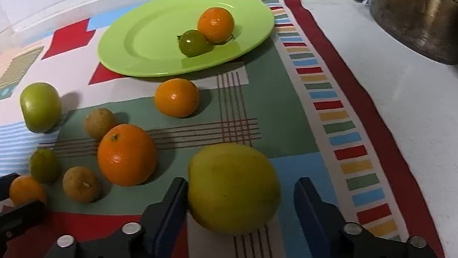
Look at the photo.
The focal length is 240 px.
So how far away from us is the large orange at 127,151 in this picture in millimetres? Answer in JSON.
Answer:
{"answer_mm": 131}
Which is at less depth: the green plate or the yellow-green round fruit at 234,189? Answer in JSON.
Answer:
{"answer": "yellow-green round fruit"}
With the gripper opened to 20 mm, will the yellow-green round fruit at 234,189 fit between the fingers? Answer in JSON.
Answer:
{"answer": false}
